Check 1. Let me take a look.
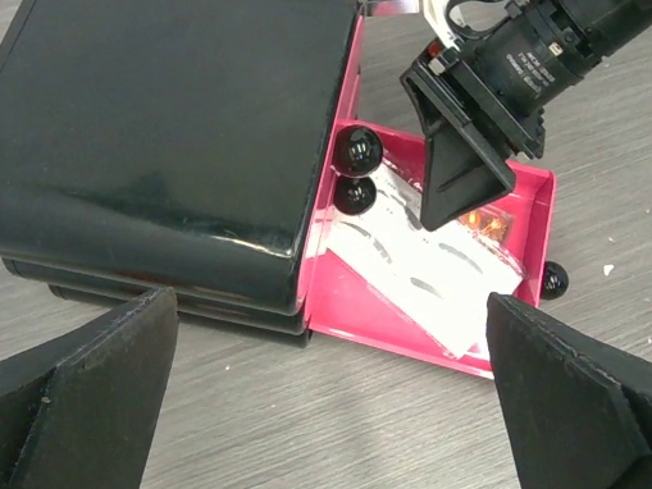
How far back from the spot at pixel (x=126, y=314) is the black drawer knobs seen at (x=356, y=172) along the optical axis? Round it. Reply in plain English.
Seen from the camera, the black drawer knobs seen at (x=356, y=172) lie further off than the spot at pixel (x=126, y=314) by about 19 cm.

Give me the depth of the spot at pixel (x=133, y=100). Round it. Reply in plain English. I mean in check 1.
The image puts the spot at pixel (x=133, y=100) at a depth of 29 cm.

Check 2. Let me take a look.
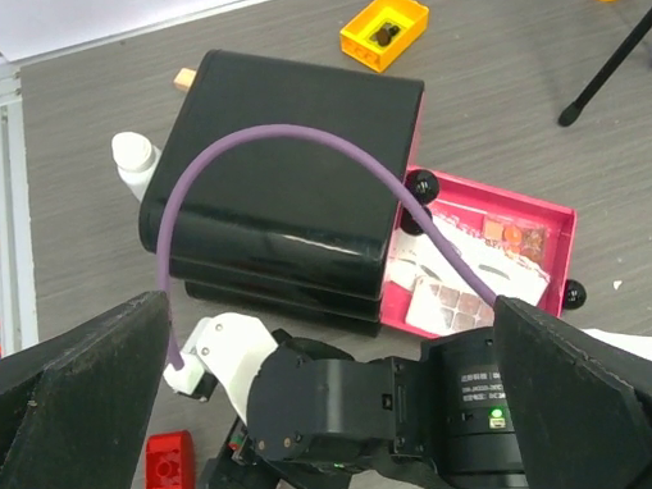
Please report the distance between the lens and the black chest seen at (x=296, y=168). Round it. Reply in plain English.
Seen from the camera, the black chest seen at (x=296, y=168) lies at a depth of 42 cm.

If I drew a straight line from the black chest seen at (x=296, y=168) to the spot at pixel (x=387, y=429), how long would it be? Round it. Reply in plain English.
The spot at pixel (x=387, y=429) lies at a distance from the black chest seen at (x=296, y=168) of about 22 cm.

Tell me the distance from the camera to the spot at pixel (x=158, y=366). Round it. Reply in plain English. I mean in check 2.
The spot at pixel (x=158, y=366) has a depth from the camera of 14 cm.

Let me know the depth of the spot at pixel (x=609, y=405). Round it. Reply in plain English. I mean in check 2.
The image puts the spot at pixel (x=609, y=405) at a depth of 8 cm.

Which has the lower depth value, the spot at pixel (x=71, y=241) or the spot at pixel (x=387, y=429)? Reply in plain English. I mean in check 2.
Depth-wise, of the spot at pixel (x=71, y=241) and the spot at pixel (x=387, y=429), the nearer is the spot at pixel (x=387, y=429).

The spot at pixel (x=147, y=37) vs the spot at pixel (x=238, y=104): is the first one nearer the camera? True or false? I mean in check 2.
False

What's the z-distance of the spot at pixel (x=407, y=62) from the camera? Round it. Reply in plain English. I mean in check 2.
The spot at pixel (x=407, y=62) sits 69 cm from the camera.

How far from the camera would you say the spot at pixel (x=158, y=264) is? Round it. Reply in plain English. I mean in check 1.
From the lens, the spot at pixel (x=158, y=264) is about 27 cm away.

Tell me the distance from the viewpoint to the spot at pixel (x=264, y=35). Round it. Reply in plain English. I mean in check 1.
The z-distance from the camera to the spot at pixel (x=264, y=35) is 30 cm.

